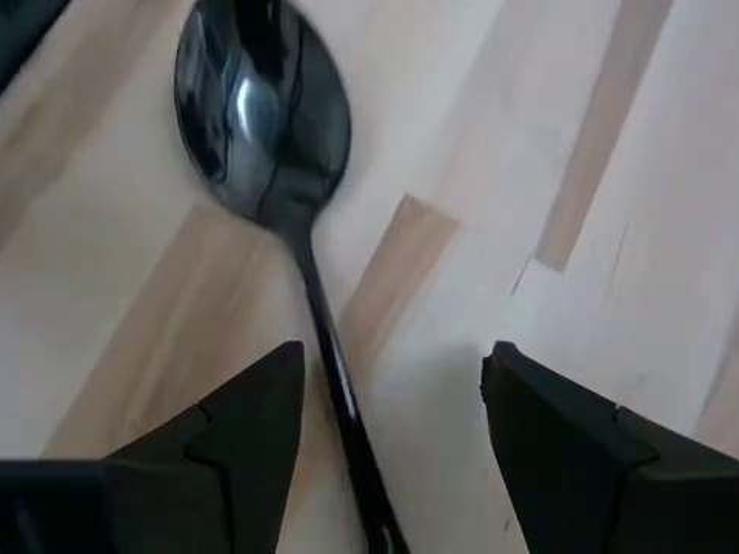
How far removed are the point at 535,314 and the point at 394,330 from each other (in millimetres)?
38

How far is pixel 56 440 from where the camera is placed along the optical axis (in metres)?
0.111

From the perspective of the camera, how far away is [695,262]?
0.468 ft

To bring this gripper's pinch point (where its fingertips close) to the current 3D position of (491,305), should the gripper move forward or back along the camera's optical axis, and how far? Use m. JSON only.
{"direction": "forward", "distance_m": 0.023}

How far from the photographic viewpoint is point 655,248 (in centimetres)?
14.2

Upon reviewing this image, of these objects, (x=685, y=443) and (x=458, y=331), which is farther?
(x=458, y=331)

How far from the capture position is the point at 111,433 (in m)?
0.113

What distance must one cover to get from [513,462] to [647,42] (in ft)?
0.454

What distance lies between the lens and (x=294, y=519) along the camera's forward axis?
0.114 meters

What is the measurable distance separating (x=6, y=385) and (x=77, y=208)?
4.6 centimetres

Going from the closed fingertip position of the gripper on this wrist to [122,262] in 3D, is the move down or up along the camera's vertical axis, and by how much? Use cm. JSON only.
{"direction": "up", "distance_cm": 2.3}

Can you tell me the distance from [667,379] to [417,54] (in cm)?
11.2

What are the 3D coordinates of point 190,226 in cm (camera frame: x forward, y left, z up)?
(12.6, 4.6, 1.3)

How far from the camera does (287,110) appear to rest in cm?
12.0

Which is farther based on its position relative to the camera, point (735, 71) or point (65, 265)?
point (735, 71)

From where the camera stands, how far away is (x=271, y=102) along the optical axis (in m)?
0.119

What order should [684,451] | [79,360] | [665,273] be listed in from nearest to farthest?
[684,451]
[79,360]
[665,273]

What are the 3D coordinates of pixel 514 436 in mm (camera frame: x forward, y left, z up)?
(90, -26, -28)

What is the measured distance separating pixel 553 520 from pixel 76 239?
12.1cm

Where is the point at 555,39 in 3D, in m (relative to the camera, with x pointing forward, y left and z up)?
(0.154, -0.056, 0.072)

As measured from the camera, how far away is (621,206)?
0.143m

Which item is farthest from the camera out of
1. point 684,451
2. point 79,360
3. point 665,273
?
point 665,273

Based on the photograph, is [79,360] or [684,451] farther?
[79,360]

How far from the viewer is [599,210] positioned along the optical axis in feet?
0.467

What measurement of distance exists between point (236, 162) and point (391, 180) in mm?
42

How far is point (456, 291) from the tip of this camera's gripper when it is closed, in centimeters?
3.3

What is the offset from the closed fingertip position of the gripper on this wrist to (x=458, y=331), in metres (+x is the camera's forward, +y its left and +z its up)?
(0.020, -0.018, 0.005)
